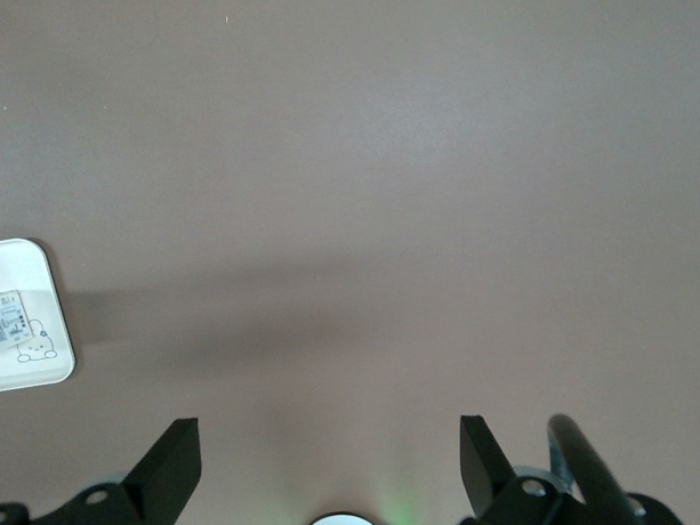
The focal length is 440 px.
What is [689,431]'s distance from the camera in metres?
0.681

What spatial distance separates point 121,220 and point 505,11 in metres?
0.601

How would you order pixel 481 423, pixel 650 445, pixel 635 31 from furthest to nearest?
pixel 650 445, pixel 635 31, pixel 481 423

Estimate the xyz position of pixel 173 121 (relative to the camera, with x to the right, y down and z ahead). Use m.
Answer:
(-0.243, -0.194, 0.610)

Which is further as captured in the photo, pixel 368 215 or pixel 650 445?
pixel 650 445

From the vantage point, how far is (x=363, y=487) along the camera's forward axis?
706 mm

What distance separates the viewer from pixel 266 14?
58.4cm

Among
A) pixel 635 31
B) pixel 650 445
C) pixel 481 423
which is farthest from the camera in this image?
pixel 650 445

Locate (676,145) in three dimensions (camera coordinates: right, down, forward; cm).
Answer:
(45.8, -16.4, 60.5)

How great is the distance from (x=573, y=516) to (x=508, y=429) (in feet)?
2.137

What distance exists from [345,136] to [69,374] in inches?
21.55

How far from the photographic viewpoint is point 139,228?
0.636 m

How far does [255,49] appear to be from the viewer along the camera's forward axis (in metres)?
0.592

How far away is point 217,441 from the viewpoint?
694 millimetres

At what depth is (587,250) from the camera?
0.633 meters

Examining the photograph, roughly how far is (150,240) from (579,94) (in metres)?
0.636

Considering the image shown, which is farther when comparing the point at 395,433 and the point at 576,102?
the point at 395,433

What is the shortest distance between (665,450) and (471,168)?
1.804ft

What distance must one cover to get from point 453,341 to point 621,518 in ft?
1.912

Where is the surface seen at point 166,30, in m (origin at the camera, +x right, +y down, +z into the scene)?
(-0.245, -0.310, 0.589)

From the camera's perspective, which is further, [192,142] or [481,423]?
[192,142]

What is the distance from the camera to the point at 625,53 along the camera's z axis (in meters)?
0.585

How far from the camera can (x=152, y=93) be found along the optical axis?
60.4 cm
